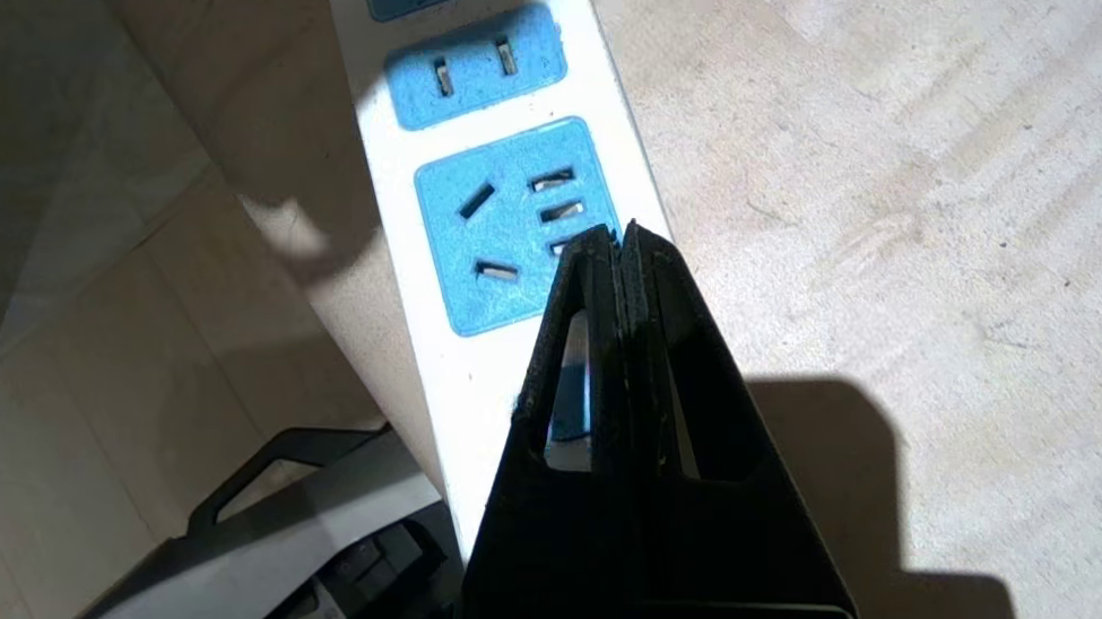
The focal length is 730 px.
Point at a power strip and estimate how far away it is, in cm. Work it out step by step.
Pixel: (497, 127)
Edges: (381, 217), (643, 155)
Apparent span = √((643 - 381)² + (217 - 155)²) = 269 px
True span ≈ 4.8 cm
Depth = focal length × true span / apparent span = 730 × 4.8 / 269 = 13.0 cm
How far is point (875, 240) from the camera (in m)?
0.14
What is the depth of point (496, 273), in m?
0.13
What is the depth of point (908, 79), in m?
0.13
